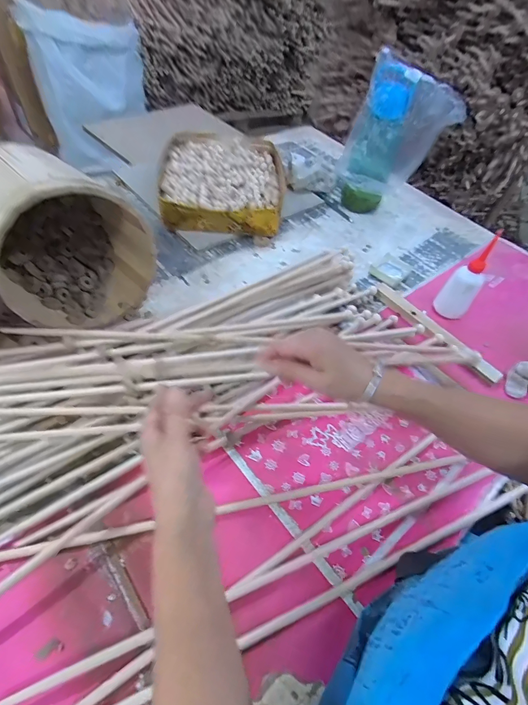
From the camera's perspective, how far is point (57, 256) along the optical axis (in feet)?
2.064

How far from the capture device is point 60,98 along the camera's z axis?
182.9 centimetres

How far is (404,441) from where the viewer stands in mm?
520

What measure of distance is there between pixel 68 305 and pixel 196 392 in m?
0.288

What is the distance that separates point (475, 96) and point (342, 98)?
0.541 metres

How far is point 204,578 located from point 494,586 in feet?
0.691

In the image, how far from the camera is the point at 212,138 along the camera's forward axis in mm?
993

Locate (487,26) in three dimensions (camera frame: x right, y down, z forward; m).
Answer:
(0.688, -0.990, 1.139)

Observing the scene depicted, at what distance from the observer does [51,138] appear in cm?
204.2

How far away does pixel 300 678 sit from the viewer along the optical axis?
0.332 metres

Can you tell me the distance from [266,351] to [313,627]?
1.032 feet

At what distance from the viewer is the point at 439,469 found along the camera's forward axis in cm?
49.5

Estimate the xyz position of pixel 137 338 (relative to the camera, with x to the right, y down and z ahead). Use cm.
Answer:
(-18.7, -1.8, 52.7)

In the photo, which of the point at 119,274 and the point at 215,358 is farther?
the point at 119,274

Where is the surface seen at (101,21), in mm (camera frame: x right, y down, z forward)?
(-708, -1434, 1682)

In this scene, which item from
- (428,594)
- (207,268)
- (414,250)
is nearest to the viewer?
(428,594)

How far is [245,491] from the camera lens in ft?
1.504

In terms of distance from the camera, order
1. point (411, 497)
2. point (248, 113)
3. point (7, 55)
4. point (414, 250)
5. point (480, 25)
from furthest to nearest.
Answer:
point (248, 113), point (7, 55), point (480, 25), point (414, 250), point (411, 497)

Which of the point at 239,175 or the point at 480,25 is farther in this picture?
the point at 480,25

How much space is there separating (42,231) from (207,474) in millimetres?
493

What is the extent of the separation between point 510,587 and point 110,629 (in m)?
0.376

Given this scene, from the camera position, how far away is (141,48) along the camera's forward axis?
1891 mm

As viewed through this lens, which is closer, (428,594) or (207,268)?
(428,594)
